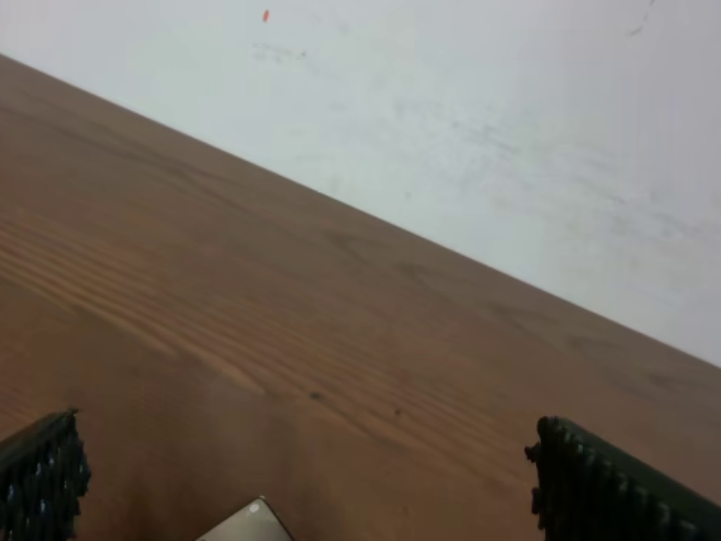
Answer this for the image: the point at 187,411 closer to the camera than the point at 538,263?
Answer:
yes
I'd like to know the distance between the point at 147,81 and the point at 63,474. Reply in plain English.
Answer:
The Euclidean distance from the point at 147,81 to the point at 63,474 measures 58.5cm.
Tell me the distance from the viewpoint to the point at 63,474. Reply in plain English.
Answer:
The photo places the point at 63,474 at a depth of 8.5cm.
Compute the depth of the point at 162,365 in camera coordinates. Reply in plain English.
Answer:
From the look of it, the point at 162,365 is 30.2cm from the camera.
